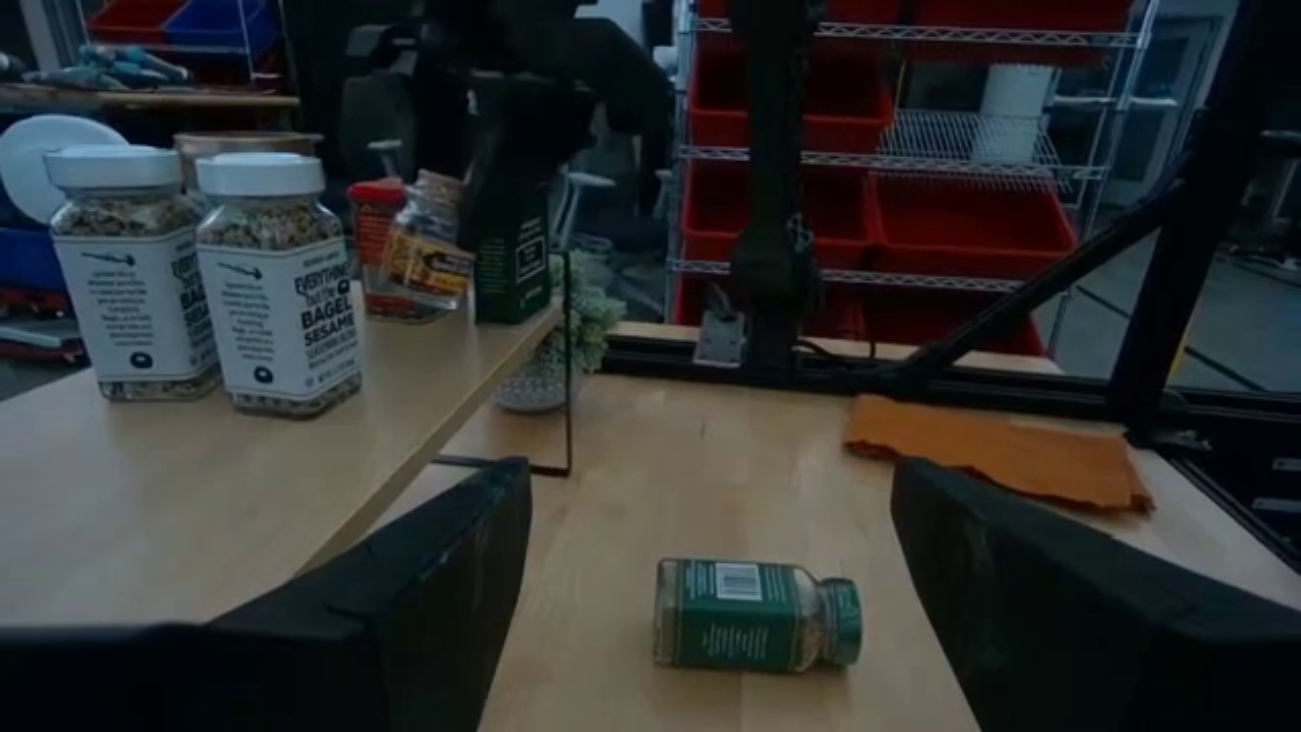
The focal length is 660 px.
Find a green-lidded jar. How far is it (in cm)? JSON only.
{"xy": [753, 617], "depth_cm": 33.3}
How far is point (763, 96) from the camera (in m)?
0.574
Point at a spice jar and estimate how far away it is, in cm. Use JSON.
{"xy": [427, 263], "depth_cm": 30.7}
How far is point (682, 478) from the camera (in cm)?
53.0
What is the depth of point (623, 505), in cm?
49.0
